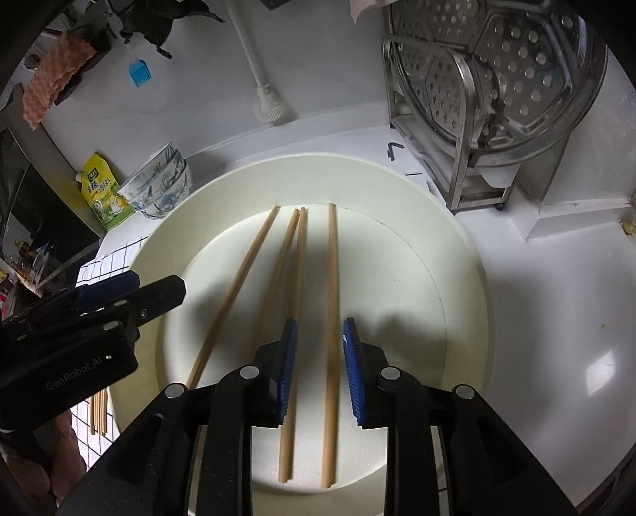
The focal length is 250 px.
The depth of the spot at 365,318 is 17 cm.
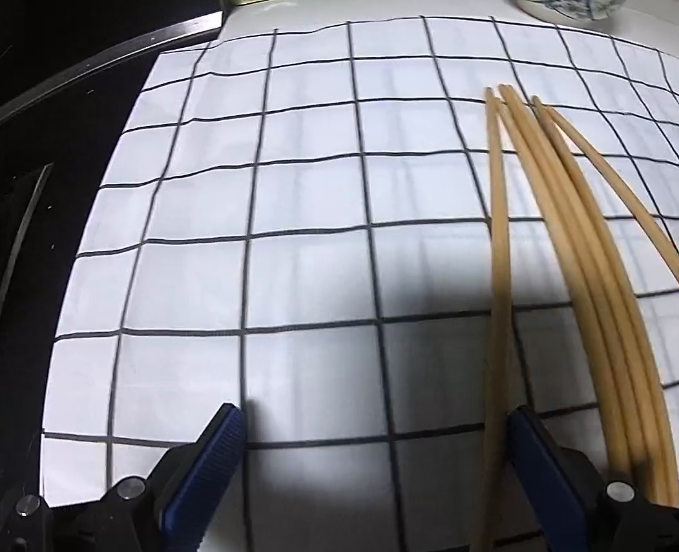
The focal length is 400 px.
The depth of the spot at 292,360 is 13 cm.
